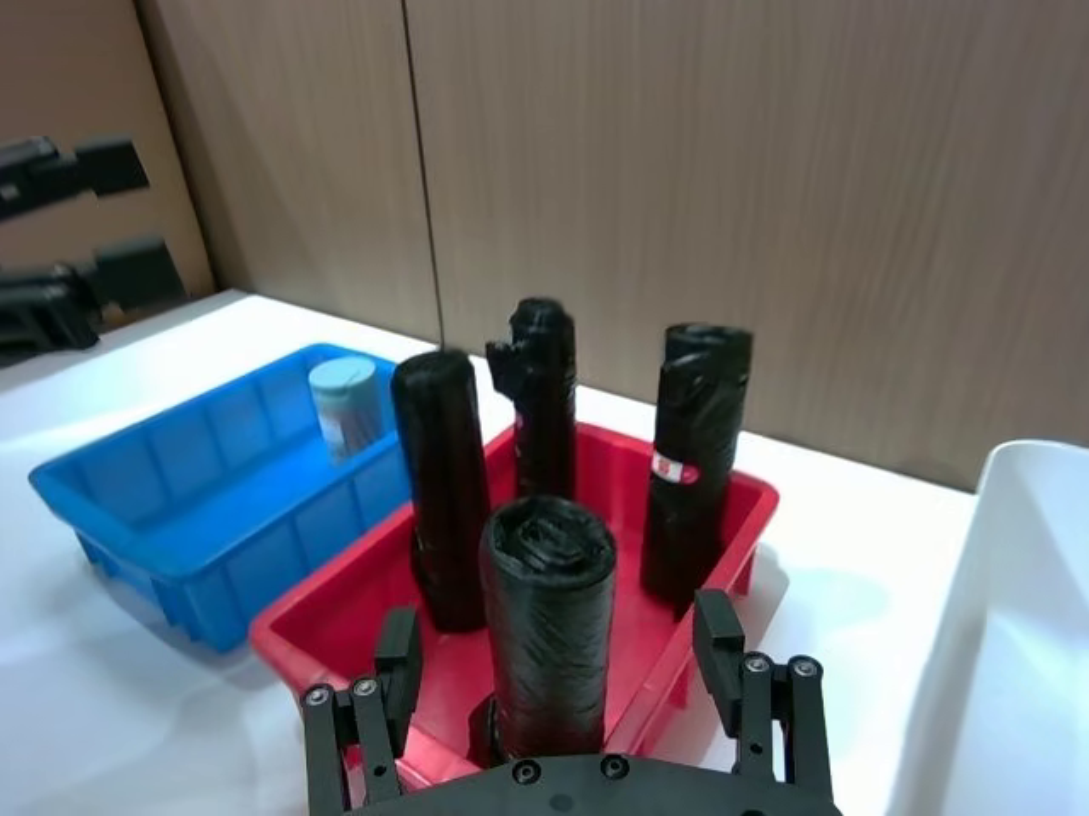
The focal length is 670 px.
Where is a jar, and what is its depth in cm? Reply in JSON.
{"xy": [347, 405], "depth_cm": 49.1}
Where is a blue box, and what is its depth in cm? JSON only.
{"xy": [152, 495], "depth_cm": 48.2}
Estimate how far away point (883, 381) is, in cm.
49.5
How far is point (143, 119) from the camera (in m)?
0.79
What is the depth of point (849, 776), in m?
0.32
